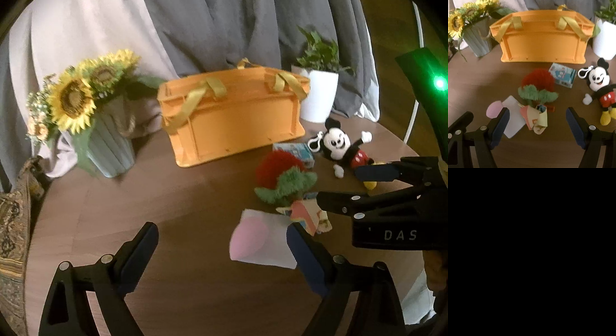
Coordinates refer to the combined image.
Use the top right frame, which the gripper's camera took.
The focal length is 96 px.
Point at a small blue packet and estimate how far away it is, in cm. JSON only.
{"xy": [563, 75], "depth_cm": 23.6}
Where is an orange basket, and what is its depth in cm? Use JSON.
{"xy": [544, 40], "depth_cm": 25.0}
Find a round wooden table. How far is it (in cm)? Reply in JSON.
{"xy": [473, 75], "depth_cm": 30.9}
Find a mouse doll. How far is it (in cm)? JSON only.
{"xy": [603, 90], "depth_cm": 18.8}
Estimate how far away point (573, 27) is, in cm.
18.6
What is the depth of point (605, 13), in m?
0.182
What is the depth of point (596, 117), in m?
0.184
